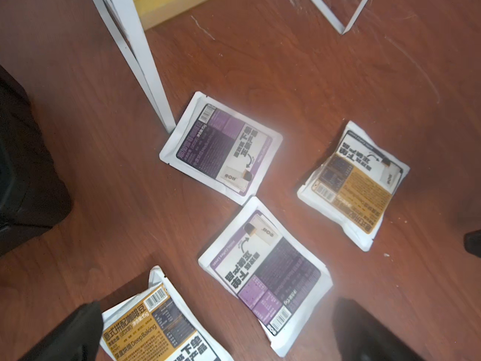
How far does the TCP still need to travel forward to reach the level of the bag at (256, 259)?
13.5 cm
How far do I shift left or right to line up with the bag at (256, 259)?
right 3.9 cm
